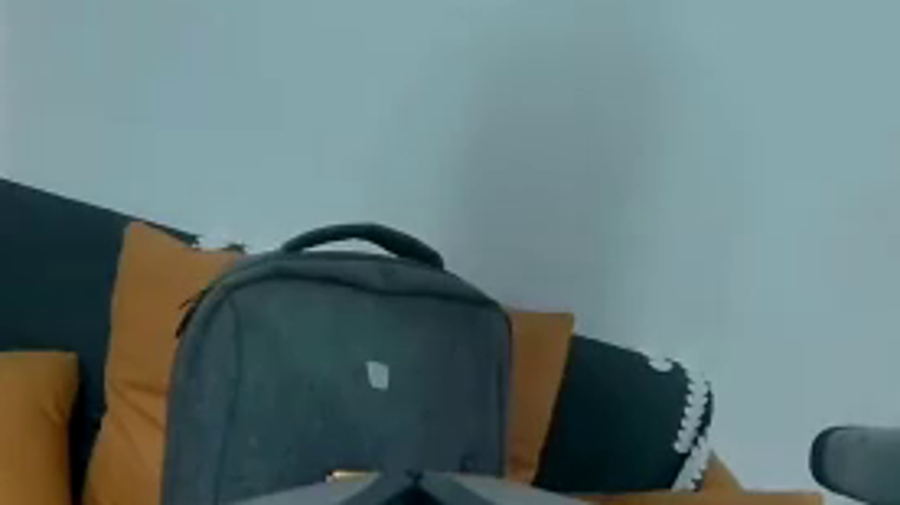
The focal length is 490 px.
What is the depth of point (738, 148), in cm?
62.1
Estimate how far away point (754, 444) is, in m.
0.77
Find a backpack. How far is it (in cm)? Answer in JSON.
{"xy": [321, 366], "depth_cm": 35.2}
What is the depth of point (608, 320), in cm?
68.4
